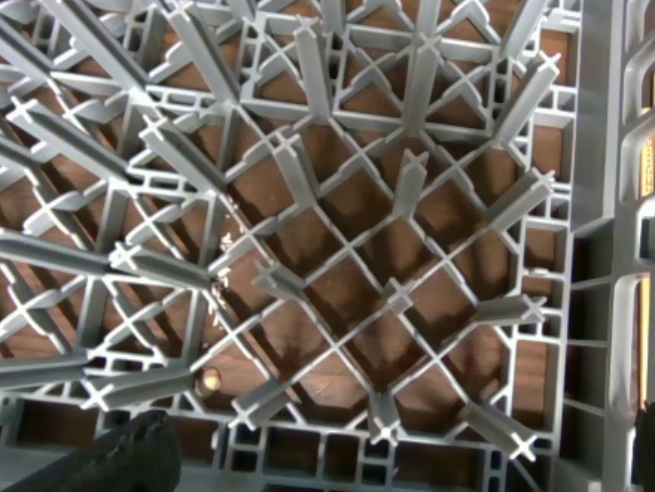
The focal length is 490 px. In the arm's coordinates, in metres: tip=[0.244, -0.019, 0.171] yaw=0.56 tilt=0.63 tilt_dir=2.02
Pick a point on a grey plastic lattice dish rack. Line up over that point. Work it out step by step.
Grey plastic lattice dish rack: at (60, 96)
Going straight down, the gripper lands at: (371, 376)
Offset right in the picture ≈ -0.178 m
Offset up in the picture ≈ 0.152 m
Picture right, in the arm's axes = (cos(yaw), sin(yaw)) = (cos(0.56), sin(0.56)) = (0.847, 0.531)
Picture up, in the arm's axes = (-sin(yaw), cos(yaw)) = (-0.531, 0.847)
Move = offset right * picture right + offset up * picture up = -0.178 * (0.847, 0.531) + 0.152 * (-0.531, 0.847) = (-0.231, 0.034) m
Target = tip + move = (0.244, -0.019) + (-0.231, 0.034) = (0.013, 0.015) m
Length of the move = sqrt((-0.231)^2 + 0.034^2) = 0.233 m
Lined up to begin with (within 0.02 m)? 0.233 >= 0.02, so no
